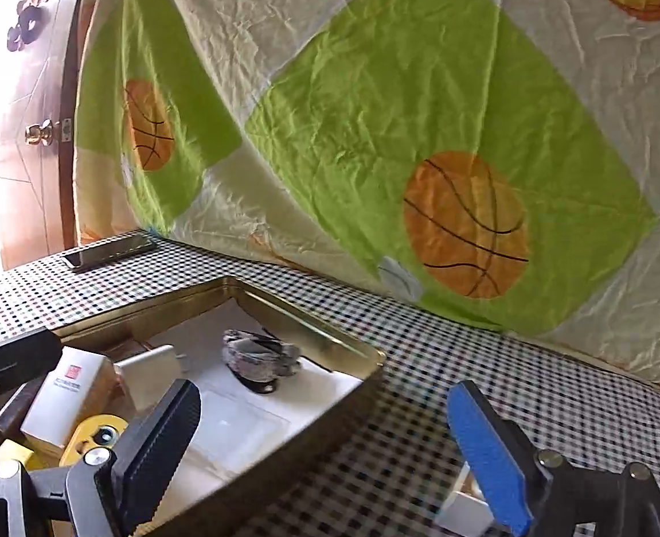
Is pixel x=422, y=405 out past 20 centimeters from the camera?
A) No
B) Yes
B) Yes

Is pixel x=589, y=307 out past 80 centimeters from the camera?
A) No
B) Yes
A) No

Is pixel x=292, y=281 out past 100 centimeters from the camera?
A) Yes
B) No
B) No

